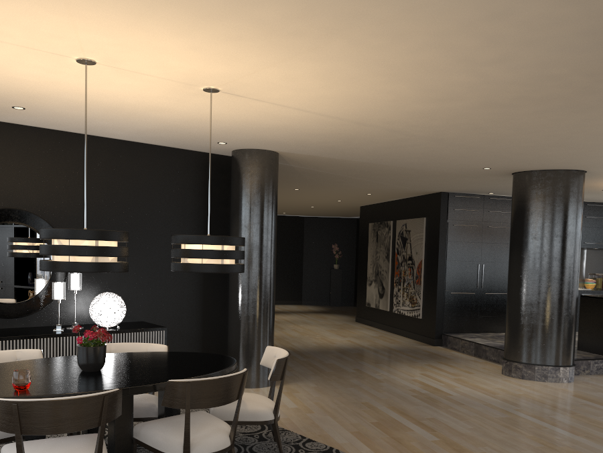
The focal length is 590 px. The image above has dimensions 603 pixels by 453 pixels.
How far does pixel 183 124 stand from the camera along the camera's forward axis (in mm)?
5655

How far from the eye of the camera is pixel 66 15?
3.14m

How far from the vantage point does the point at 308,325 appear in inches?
512

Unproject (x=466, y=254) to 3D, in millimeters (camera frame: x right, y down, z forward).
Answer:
(2963, 506, 10590)

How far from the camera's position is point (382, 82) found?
4.12 metres

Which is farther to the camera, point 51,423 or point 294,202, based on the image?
point 294,202

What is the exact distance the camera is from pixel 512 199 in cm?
803

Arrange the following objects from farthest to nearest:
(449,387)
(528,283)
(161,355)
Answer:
(528,283) > (449,387) > (161,355)

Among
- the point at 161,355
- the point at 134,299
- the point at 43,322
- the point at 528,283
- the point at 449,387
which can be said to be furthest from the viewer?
the point at 528,283

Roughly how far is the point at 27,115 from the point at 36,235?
3.86 feet

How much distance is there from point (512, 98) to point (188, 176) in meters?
3.86

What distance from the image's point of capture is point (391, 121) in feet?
17.2

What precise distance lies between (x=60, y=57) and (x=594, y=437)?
17.2 ft

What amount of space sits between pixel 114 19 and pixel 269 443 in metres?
3.26

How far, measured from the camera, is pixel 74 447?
324 centimetres

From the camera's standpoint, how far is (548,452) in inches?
184

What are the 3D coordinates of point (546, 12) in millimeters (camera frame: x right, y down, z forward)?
(1157, -1002, 2911)

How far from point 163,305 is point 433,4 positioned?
4848 millimetres

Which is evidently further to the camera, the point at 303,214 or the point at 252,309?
the point at 303,214

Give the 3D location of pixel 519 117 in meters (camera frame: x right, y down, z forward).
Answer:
(1.79, -0.89, 4.98)

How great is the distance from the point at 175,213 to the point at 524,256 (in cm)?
450

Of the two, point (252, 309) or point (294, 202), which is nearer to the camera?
point (252, 309)

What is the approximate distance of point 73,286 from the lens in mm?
5840
